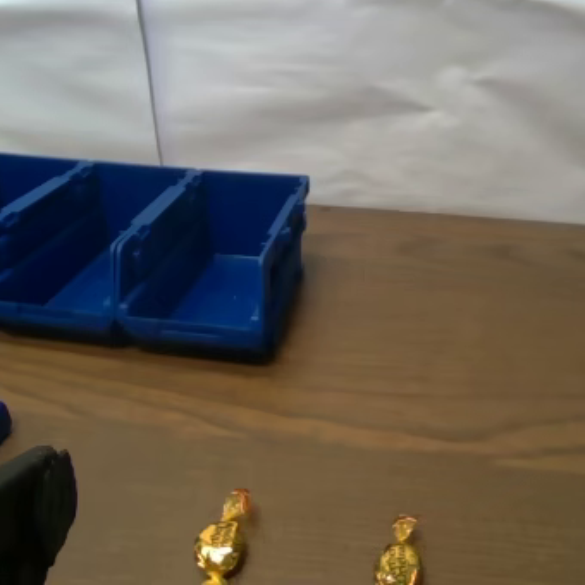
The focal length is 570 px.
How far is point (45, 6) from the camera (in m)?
0.549
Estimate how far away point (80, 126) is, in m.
0.607
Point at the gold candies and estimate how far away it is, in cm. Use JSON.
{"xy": [224, 539], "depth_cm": 26.0}
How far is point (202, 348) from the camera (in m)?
0.388
